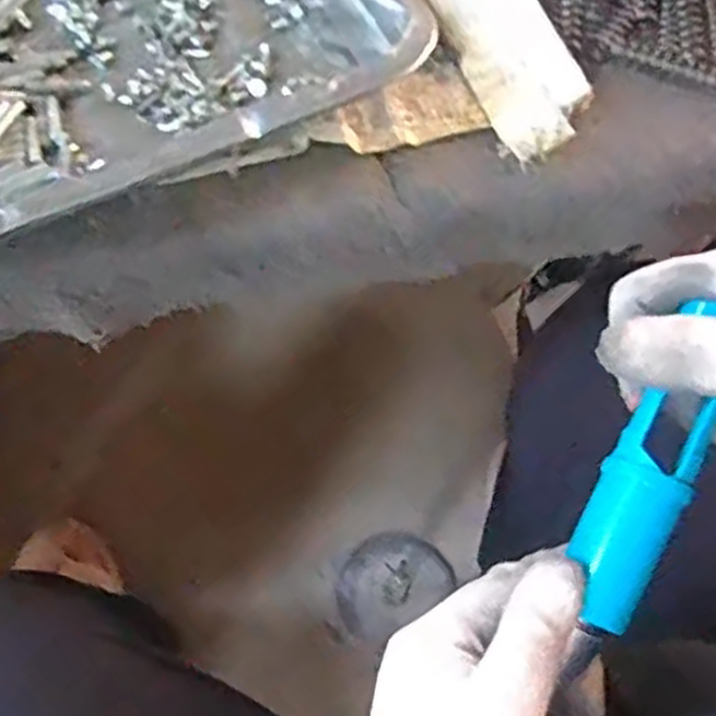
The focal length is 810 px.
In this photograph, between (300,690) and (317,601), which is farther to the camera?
(317,601)

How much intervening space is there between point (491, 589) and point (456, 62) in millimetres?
253

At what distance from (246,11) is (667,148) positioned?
20.6 cm

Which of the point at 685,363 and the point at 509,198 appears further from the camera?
the point at 509,198

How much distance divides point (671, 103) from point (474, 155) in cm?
9.7

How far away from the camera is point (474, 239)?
1.294 feet

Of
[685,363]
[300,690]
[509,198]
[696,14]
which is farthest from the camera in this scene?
[300,690]

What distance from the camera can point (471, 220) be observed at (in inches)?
15.07

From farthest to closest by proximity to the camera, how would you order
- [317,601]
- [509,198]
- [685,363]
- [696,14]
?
[317,601], [696,14], [509,198], [685,363]

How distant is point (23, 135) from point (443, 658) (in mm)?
286

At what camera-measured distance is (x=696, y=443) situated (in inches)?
11.20

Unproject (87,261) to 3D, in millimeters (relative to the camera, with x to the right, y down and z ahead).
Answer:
(-115, -40, 352)

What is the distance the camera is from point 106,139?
0.372 m

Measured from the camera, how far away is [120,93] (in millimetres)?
390

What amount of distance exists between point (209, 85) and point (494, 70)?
133mm

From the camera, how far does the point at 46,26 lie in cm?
40.7

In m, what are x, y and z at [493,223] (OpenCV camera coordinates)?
(0.061, -0.059, 0.385)

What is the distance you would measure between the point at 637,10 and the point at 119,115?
254mm

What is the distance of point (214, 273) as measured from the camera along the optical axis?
1.227 feet

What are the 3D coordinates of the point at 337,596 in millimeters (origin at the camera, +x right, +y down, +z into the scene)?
(-24, 275, 905)

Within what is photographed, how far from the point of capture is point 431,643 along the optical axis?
28.3 centimetres

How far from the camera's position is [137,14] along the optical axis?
0.411m

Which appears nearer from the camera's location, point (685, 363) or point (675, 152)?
point (685, 363)
